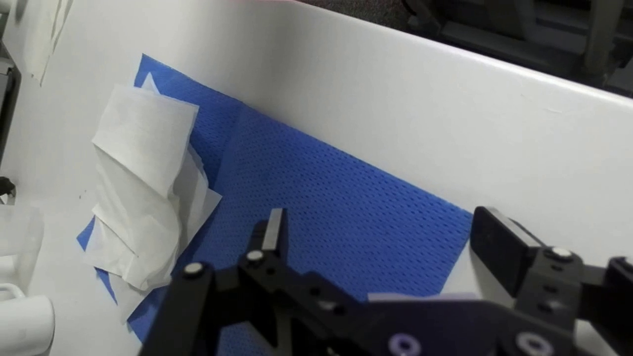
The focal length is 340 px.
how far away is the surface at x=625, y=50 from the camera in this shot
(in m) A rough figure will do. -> 0.74 meters
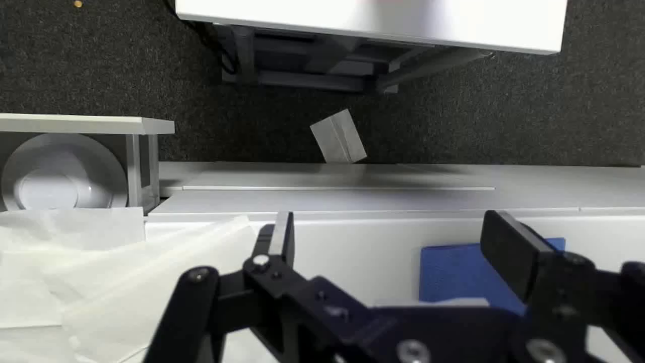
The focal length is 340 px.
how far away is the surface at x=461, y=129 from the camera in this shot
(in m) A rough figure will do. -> 1.38 meters
